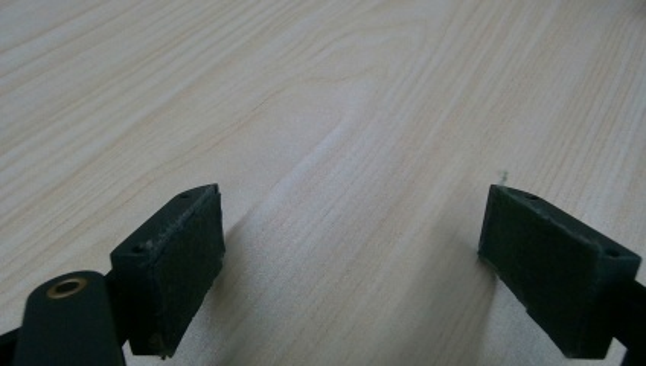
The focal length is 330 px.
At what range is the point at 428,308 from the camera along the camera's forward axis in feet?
0.31

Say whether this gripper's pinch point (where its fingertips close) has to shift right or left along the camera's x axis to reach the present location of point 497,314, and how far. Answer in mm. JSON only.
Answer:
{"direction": "right", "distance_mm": 41}

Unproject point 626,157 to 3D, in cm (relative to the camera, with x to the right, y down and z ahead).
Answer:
(11.1, -0.9, 12.0)

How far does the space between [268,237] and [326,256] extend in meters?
0.02

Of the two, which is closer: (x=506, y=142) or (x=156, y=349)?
(x=156, y=349)

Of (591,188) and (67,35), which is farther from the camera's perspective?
(67,35)

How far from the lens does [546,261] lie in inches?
2.76

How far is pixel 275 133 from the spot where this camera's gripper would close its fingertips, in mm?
39

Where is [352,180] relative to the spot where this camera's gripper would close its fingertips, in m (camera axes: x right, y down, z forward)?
(0.001, -0.008, 0.001)

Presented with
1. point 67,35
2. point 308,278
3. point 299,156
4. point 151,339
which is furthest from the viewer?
point 67,35

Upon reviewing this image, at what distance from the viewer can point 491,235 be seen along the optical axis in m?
0.09

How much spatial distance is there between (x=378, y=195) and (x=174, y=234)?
0.07 m

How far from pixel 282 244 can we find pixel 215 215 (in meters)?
0.03

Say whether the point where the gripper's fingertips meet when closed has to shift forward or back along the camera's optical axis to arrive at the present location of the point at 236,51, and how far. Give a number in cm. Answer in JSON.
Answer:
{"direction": "forward", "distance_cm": 3.2}

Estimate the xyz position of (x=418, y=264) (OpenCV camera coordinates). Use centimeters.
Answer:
(2.9, 2.5, 10.1)

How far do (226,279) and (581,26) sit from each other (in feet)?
0.63

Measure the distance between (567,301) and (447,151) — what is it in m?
0.07

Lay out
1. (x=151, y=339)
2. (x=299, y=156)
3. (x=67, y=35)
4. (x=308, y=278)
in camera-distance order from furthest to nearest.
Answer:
(x=67, y=35) → (x=299, y=156) → (x=308, y=278) → (x=151, y=339)

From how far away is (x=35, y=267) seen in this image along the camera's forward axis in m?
0.10

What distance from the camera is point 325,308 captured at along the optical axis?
0.312 feet

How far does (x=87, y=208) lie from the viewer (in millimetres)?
109

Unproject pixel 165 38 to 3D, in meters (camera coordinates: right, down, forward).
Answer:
(-0.072, -0.066, 0.150)

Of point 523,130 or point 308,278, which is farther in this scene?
point 523,130

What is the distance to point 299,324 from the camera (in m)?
0.09

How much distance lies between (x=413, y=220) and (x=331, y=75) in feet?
0.23

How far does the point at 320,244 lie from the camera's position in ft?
0.34

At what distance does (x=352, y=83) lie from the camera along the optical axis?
136mm
